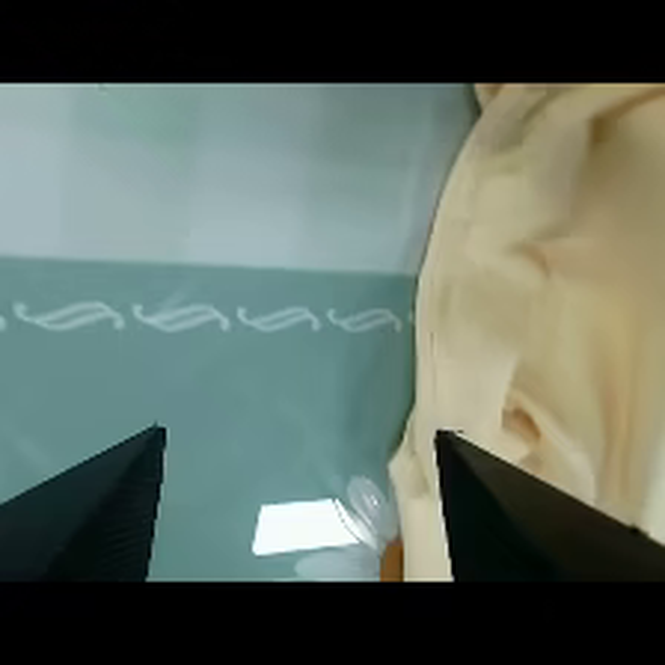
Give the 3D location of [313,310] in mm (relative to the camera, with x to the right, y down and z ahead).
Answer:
(1, -12, 265)

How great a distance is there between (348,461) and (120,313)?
0.11 metres

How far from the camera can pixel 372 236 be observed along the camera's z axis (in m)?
0.27

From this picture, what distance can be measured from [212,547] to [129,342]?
3.45 inches

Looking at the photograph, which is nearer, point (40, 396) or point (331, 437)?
point (40, 396)

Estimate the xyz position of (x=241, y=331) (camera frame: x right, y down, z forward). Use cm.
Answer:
(-2.4, -0.5, 25.5)

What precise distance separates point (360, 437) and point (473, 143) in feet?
0.40

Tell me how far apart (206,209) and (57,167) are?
0.158ft

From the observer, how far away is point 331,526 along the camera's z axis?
0.962ft

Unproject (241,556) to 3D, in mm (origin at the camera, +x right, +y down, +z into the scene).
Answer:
(-26, 83, 278)

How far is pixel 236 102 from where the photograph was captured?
23.3 cm

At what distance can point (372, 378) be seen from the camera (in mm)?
283

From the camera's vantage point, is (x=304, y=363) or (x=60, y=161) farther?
(x=304, y=363)

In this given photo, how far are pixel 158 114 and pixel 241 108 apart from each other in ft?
0.09

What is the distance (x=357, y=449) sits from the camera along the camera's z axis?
28.9 cm

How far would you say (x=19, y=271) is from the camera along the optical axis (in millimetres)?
219

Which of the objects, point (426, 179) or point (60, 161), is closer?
point (60, 161)

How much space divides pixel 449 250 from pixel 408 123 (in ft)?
0.17

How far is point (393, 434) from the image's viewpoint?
29.5 centimetres

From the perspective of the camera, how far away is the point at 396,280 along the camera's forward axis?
277 mm

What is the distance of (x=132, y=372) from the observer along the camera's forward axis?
0.790 feet
